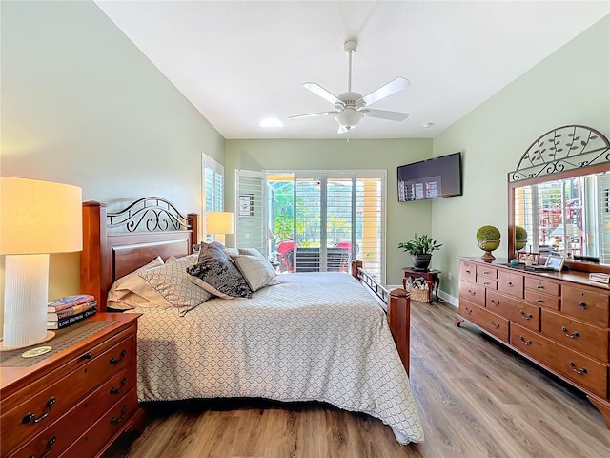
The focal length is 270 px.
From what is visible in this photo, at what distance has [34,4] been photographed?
1.48m

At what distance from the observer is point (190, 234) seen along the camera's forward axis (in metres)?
3.16

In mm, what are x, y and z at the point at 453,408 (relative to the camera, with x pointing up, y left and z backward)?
(-1257, -1037, -1882)

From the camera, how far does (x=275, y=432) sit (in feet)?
5.50

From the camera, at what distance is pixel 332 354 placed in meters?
1.77

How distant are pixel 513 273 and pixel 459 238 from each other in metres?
1.76

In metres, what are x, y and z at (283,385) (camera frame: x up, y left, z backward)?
(-1.04, 0.14, -1.79)

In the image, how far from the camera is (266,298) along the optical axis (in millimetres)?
2070

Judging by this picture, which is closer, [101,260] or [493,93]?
[101,260]

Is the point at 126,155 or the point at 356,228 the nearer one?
the point at 126,155

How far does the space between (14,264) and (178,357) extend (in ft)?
3.28

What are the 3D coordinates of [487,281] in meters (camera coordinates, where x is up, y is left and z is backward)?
(-0.54, -1.90, -2.80)

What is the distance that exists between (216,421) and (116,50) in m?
2.85

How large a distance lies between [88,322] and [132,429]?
671mm

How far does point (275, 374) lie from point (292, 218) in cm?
333

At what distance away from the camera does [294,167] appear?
4.93 metres

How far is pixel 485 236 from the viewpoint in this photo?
3.04 meters

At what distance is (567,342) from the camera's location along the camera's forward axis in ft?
6.42

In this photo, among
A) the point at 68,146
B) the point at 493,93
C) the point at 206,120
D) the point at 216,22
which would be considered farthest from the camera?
the point at 206,120

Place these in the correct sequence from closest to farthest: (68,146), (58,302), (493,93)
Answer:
(58,302), (68,146), (493,93)

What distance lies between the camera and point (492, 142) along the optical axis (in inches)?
134

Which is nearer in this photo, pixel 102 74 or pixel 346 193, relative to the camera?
pixel 102 74

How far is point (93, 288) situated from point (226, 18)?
215 centimetres
